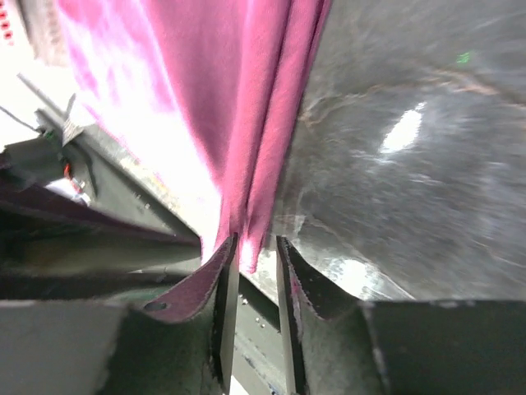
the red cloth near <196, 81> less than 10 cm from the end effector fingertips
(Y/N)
Y
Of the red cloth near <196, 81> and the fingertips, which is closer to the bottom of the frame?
the fingertips
